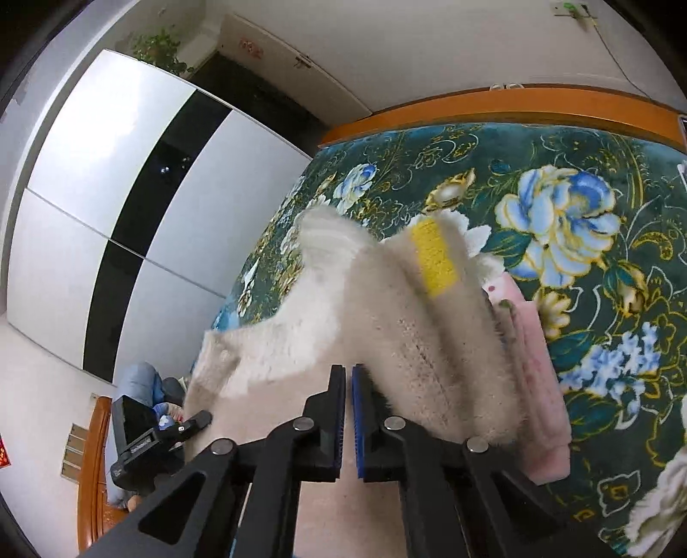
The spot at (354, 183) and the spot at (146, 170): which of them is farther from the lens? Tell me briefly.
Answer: I think the spot at (146, 170).
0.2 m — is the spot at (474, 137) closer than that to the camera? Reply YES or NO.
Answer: NO
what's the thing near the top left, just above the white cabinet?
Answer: a green leafy plant
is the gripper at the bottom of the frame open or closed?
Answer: It's closed or very nearly so, with the fingertips close together.
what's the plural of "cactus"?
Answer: It's "cacti", though "cactuses" is also accepted.
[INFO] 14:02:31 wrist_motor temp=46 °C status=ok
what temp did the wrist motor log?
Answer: 46 °C
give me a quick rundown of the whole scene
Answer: A fuzzy beige and white garment with a yellow patch lies on a dark green floral cover, with something pink beside it. A glossy white cabinet with black panels stands behind it on the left. The view is tilted, and black robot hardware shows at the bottom and left.
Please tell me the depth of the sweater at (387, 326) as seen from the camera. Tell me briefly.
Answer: Maybe 0.132 m.
